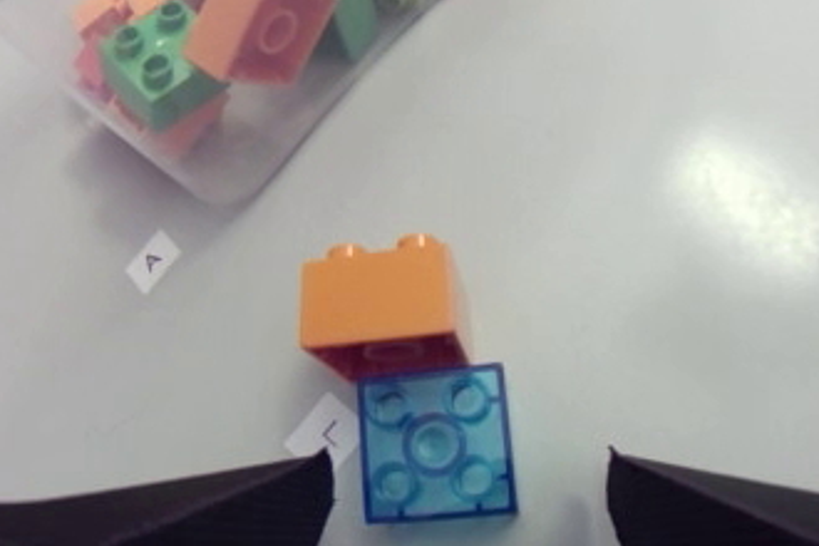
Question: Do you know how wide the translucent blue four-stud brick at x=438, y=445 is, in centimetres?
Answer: 3.0 cm or so.

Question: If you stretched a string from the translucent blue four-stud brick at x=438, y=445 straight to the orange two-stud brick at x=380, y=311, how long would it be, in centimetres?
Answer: They're about 2.9 cm apart.

